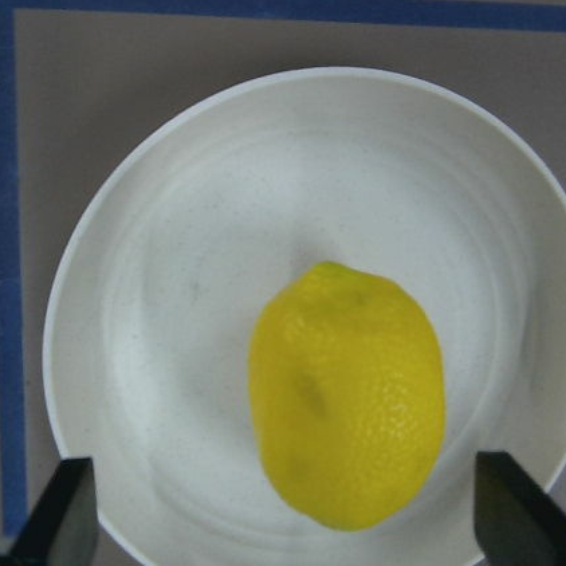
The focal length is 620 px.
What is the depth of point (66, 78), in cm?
22.2
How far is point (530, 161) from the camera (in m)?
0.21
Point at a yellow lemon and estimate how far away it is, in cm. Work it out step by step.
Pixel: (345, 392)
Opposite edges: (346, 267), (346, 530)
Apparent size = 530 - 267 = 263 px
Real size: about 8.1 cm
Depth = focal length * real size / apparent size = 620 * 8.1 / 263 = 19.1 cm
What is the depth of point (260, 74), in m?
0.23
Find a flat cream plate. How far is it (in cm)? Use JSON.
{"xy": [179, 326], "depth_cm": 23.4}
